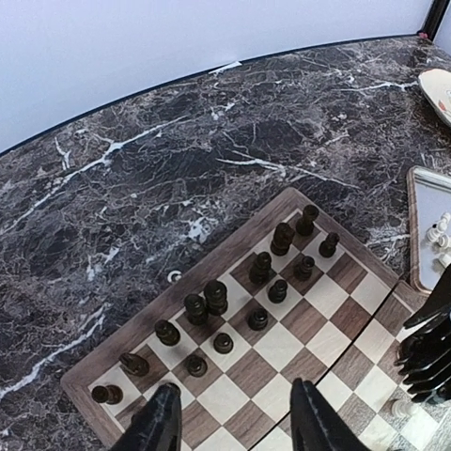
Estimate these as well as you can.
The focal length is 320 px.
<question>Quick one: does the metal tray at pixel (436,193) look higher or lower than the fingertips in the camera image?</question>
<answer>Higher.</answer>
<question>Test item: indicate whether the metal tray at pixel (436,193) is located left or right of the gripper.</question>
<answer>Right.</answer>
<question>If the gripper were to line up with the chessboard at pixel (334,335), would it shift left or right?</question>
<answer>Right.</answer>
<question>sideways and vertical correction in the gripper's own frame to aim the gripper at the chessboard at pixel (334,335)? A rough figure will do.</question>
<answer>Right by 3 inches, down by 4 inches.</answer>
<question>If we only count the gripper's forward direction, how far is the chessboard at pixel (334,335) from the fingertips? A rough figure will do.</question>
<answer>About 5 inches.</answer>
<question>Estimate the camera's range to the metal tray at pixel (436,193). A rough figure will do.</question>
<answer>About 14 inches.</answer>
